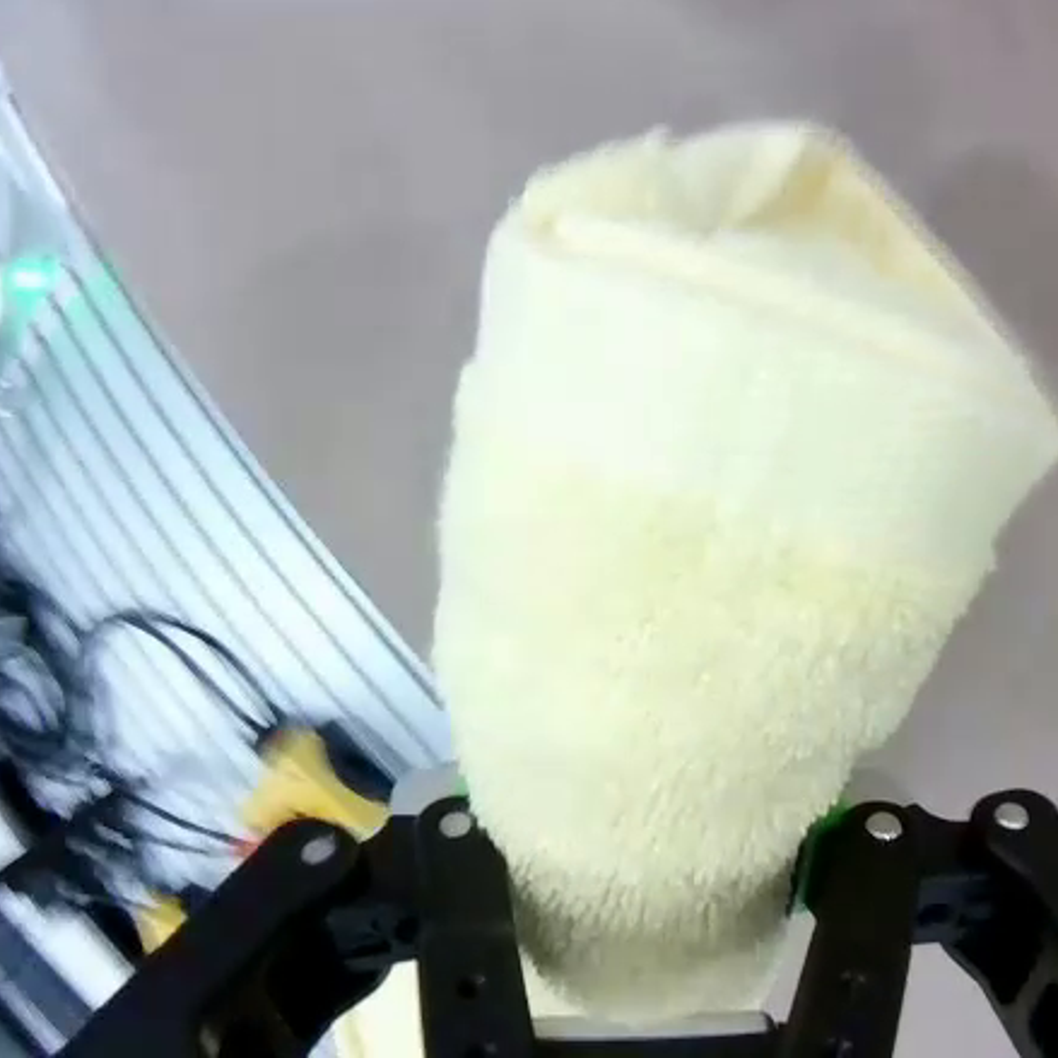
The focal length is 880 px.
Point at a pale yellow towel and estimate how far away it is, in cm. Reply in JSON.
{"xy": [753, 437], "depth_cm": 8.6}
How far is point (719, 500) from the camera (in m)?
0.089
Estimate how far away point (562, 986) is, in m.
0.110
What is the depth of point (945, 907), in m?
0.100
